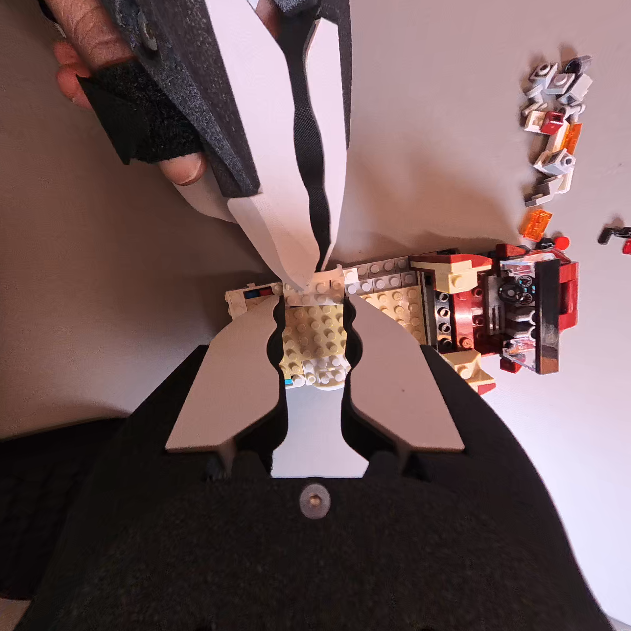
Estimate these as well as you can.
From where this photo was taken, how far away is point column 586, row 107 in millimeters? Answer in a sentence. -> It's 144 mm away.
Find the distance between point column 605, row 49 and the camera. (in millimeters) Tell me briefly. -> Roughly 138 mm from the viewpoint.
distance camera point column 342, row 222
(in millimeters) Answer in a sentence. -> It's about 159 mm away.
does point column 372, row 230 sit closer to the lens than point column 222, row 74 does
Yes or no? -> No.
